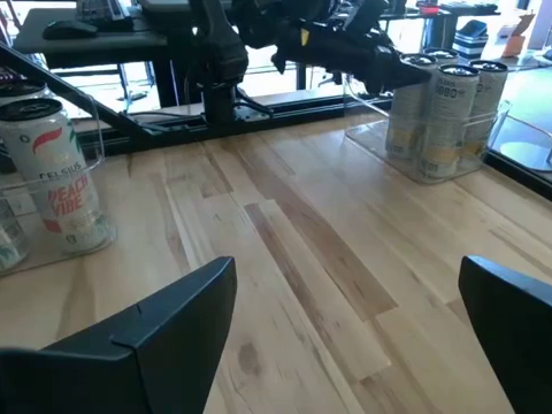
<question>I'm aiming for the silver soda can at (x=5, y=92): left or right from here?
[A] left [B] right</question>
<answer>[A] left</answer>
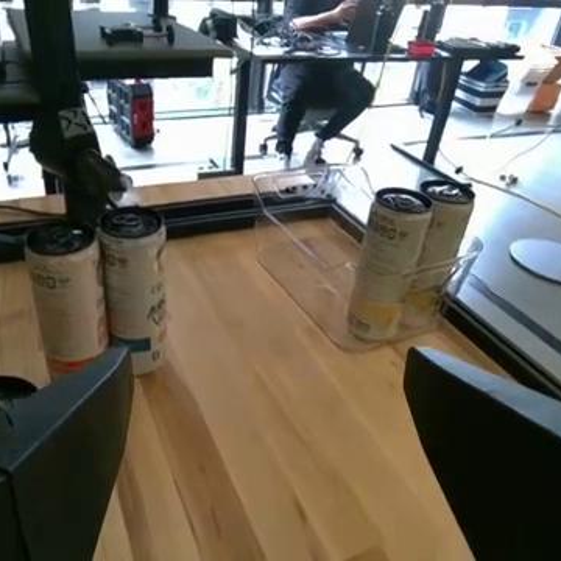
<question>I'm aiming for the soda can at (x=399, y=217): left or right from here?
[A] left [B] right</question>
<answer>[B] right</answer>
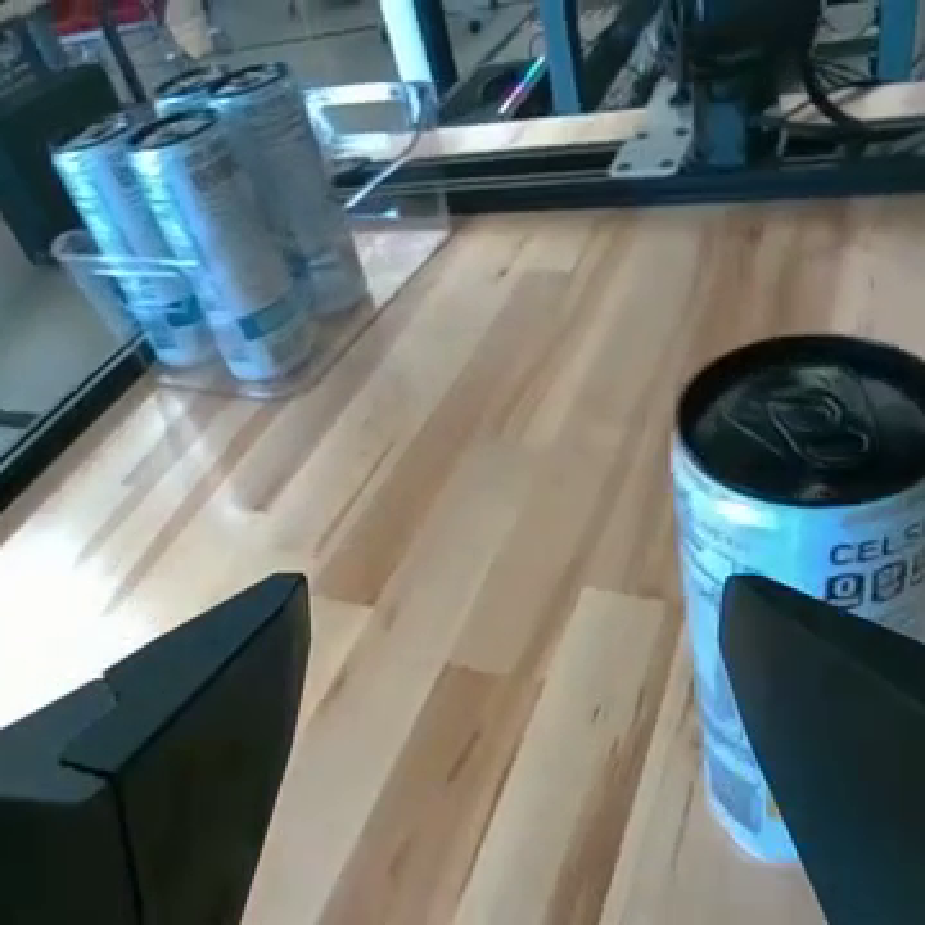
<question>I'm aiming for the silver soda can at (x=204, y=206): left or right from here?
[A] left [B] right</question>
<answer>[A] left</answer>
